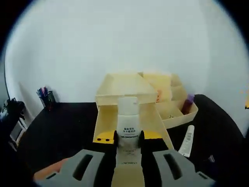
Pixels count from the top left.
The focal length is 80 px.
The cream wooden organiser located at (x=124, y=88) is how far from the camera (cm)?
19.7

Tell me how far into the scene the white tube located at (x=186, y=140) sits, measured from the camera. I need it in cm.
16.7

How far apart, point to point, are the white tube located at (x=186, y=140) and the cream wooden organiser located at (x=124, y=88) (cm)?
24.5

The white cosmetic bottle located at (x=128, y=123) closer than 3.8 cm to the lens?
no

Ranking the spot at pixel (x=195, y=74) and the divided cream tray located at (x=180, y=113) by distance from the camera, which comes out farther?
spot at pixel (x=195, y=74)

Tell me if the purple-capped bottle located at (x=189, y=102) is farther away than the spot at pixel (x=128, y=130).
yes

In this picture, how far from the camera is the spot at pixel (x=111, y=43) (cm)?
29.4

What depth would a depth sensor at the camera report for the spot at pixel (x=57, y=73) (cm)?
31.5

